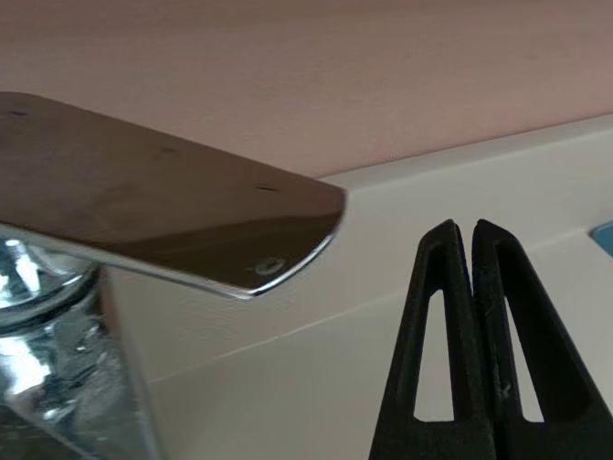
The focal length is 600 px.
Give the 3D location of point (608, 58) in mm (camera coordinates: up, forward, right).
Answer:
(101, 324, 175)

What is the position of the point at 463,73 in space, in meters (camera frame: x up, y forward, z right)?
(0.078, 0.291, 0.079)

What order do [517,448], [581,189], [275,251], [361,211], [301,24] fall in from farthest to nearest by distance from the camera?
[581,189], [361,211], [301,24], [275,251], [517,448]

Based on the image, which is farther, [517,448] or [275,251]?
[275,251]

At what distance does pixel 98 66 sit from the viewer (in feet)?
0.752

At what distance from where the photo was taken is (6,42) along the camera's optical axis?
0.706 ft

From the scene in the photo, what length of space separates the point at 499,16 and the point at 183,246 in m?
0.227

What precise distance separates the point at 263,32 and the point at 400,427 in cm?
19.7

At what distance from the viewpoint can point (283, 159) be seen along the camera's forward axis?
0.281 meters

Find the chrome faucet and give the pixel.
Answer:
(11, 296)

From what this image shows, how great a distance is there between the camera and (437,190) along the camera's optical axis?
0.309 m

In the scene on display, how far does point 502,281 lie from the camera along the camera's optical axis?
10.9 centimetres

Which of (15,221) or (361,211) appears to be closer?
(15,221)

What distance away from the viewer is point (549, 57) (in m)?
0.306

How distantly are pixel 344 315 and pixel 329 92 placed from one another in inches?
4.86

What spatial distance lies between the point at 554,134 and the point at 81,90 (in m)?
0.246

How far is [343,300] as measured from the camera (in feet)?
1.063

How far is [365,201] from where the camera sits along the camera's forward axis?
0.973 feet
